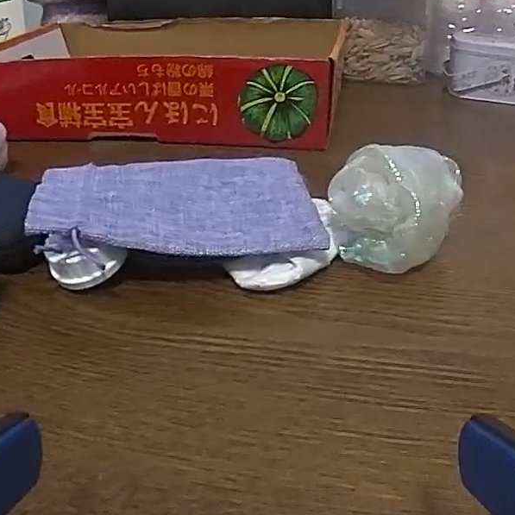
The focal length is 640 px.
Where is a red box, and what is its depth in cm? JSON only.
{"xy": [257, 83], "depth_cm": 45.3}
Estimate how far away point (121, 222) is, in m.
0.293
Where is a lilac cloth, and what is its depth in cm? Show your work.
Pixel: (185, 208)
Edge pixels: (28, 211), (314, 206)
Size in pixels = √((314 − 28)² + (211 − 206)²) = 286 px
Physical size ≈ 13.8 cm
Depth = focal length × physical size ÷ size in pixels = 640 × 13.8 ÷ 286 = 30.9 cm
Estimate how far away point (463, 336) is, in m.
0.267
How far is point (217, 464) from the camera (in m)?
0.205
